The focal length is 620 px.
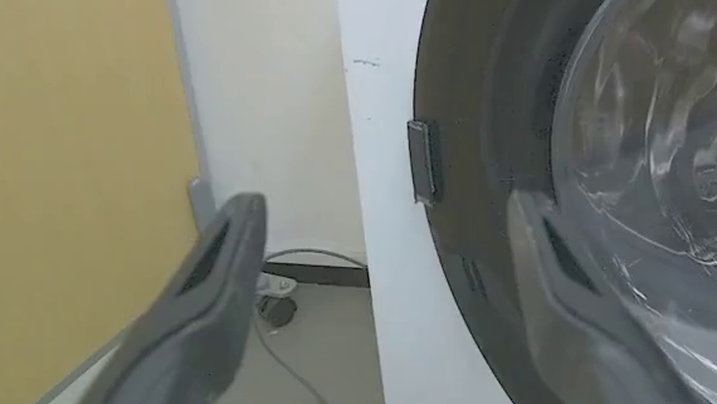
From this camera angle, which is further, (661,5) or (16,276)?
(16,276)

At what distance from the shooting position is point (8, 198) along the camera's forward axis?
0.852m

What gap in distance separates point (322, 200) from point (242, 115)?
218mm

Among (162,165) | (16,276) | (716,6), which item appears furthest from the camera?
(162,165)

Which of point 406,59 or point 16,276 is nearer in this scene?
point 406,59

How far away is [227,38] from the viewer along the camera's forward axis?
1.095 meters

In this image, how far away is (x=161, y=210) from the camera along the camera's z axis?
3.677ft

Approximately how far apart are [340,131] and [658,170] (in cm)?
70.2

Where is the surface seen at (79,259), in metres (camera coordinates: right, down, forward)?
(-0.425, 0.088, 0.968)

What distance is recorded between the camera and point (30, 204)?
0.884 meters

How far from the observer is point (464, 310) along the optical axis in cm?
47.9

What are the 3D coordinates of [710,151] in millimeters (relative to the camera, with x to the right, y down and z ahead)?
(261, -37, 439)

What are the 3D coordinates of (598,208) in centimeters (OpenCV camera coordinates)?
(18.3, 0.5, 46.3)

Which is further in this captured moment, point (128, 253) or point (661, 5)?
point (128, 253)

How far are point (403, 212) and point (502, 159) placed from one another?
98mm

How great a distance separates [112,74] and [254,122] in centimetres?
25.9

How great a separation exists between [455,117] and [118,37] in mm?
758

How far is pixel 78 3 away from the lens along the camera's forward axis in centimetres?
92.2

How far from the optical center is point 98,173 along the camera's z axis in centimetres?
98.8

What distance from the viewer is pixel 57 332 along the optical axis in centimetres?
94.2

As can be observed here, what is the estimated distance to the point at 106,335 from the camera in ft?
3.386

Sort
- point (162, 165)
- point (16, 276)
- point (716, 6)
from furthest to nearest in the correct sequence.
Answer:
point (162, 165) > point (16, 276) > point (716, 6)

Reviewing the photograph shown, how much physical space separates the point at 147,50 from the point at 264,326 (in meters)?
0.529
